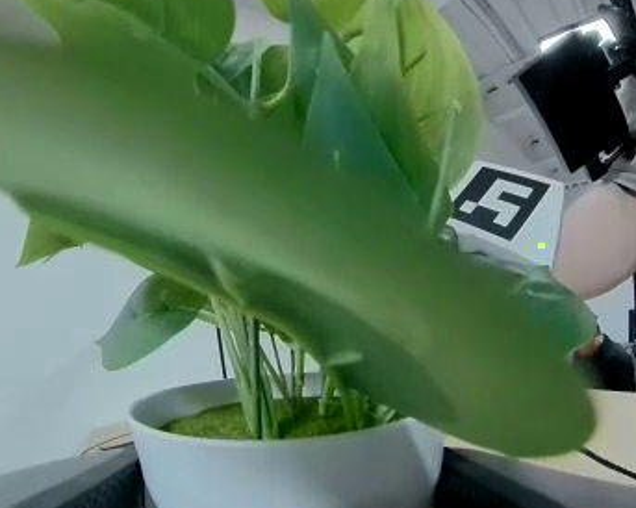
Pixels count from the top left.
* **the white pot at x=290, y=475 or the surface at x=108, y=297 farther away:** the surface at x=108, y=297
* **the surface at x=80, y=377 depth estimate:** 54.7 centimetres
* **depth to the surface at x=253, y=488:** 4.8 centimetres
* **line length the surface at x=112, y=293 to the white pot at x=290, y=475:** 83.6 centimetres
* **3D distance between the surface at x=139, y=379 and the surface at x=38, y=362:** 29.4 centimetres
* **true distance the surface at x=253, y=488 to the surface at x=101, y=423:** 85.8 centimetres
